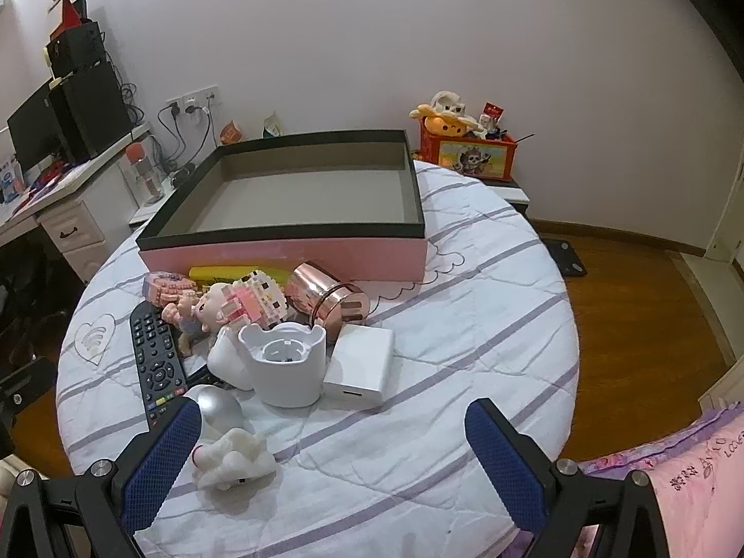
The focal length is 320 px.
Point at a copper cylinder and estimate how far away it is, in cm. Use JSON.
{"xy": [329, 301], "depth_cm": 22.0}
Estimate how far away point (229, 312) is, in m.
0.21
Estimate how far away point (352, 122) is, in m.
1.08
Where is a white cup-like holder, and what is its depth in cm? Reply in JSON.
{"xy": [281, 350], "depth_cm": 20.9}
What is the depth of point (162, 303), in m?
0.25
